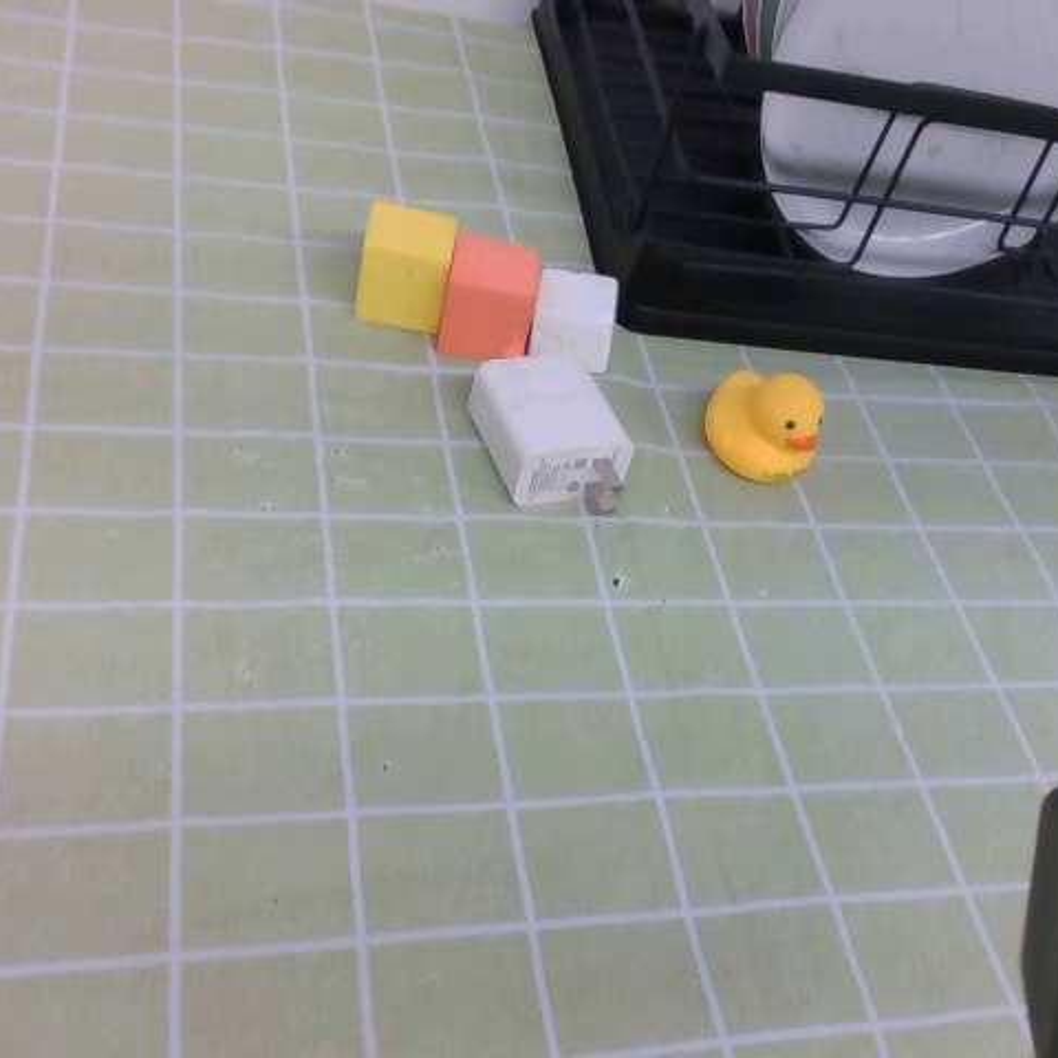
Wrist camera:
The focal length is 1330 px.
Is it wrong to say the yellow toy seen at column 406, row 254 isn't to the left of the yellow rubber duck seen at column 759, row 419? Yes
In image coordinates where y increases downward, which object has the smaller y value: the yellow rubber duck seen at column 759, row 419 or the yellow toy seen at column 406, row 254? The yellow toy
To crop this photo so the yellow rubber duck seen at column 759, row 419 stays in but the white charger seen at column 558, row 446 is cut off, which side should I trim from, right or left? Left
